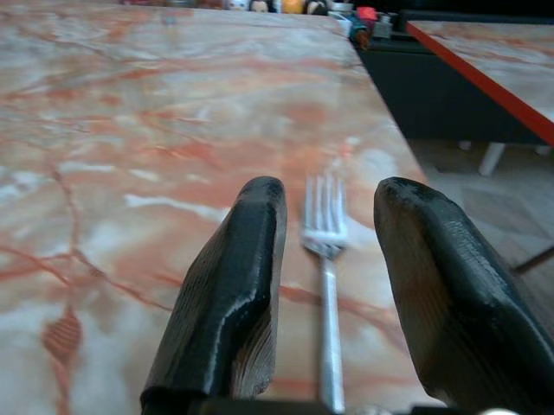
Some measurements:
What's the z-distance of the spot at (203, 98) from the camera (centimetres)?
about 37.0 cm

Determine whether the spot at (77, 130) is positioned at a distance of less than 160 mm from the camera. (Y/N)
N

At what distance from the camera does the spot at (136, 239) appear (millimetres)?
about 188 mm

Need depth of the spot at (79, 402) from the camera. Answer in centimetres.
about 11.9 cm

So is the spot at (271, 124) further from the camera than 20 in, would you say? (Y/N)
N

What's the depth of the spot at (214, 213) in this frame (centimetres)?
about 21.0 cm

